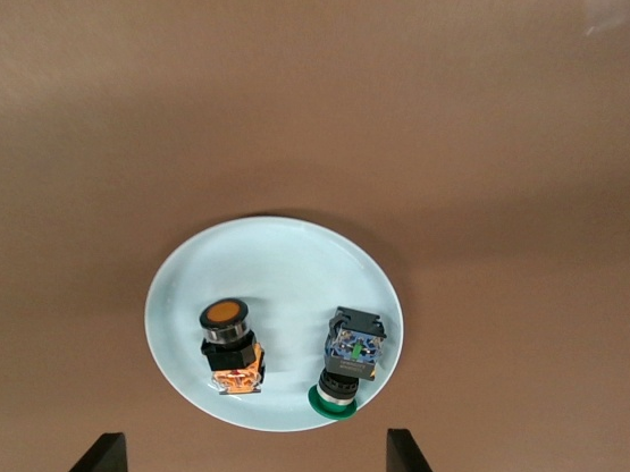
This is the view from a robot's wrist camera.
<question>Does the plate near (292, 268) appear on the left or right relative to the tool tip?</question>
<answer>Right</answer>
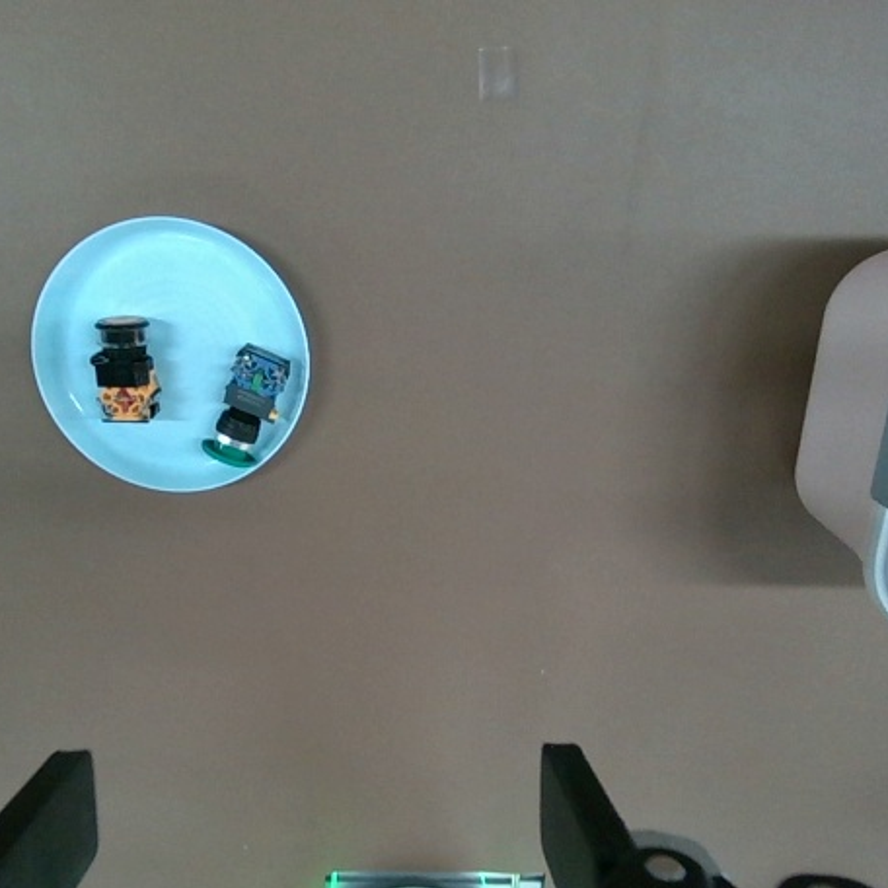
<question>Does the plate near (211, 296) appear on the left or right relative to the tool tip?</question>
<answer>Left</answer>
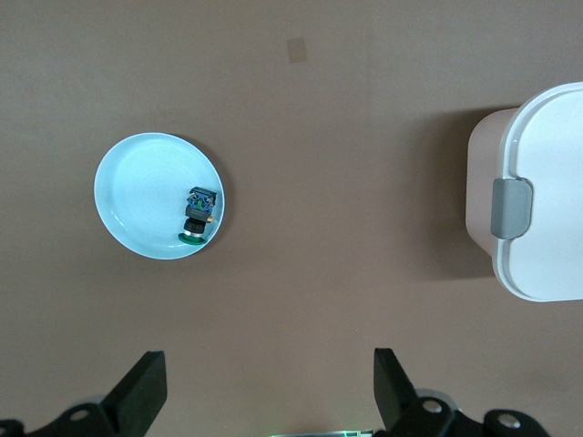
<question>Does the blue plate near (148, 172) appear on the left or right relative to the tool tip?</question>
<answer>Left</answer>
